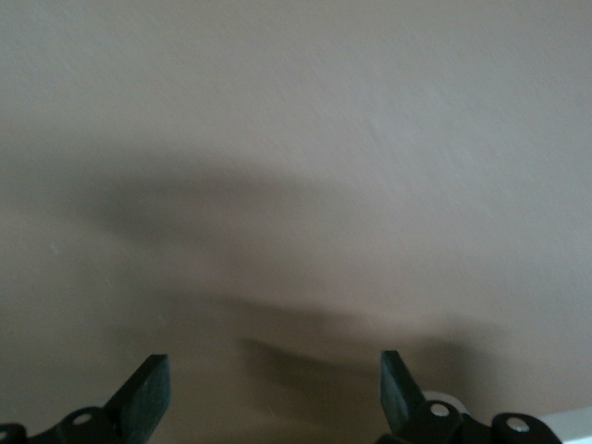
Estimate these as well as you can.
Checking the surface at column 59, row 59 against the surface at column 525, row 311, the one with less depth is the surface at column 59, row 59.
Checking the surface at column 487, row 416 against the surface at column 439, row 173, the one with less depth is the surface at column 439, row 173.
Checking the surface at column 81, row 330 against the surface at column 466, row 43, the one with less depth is the surface at column 466, row 43.
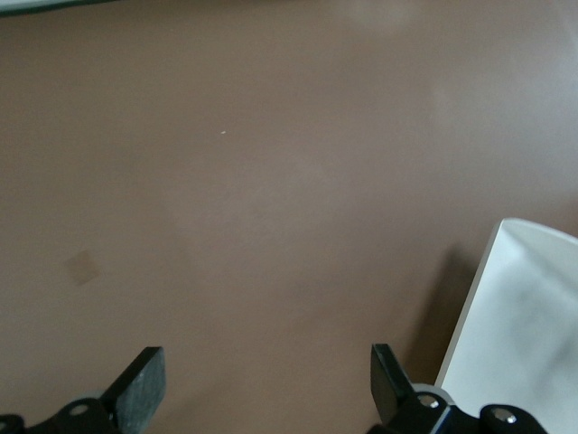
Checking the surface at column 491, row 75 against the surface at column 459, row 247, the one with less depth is the surface at column 459, row 247.
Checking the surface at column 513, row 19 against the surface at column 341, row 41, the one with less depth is the surface at column 341, row 41.
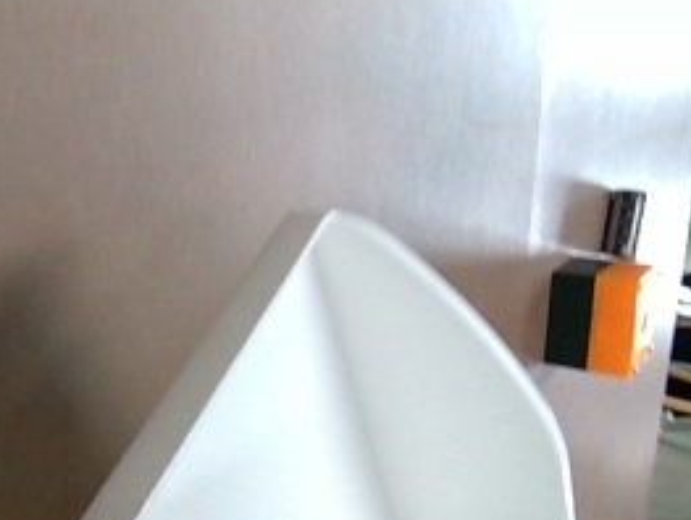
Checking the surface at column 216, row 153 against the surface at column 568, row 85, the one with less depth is the surface at column 216, row 153.
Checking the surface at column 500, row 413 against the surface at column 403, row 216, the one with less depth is the surface at column 500, row 413.
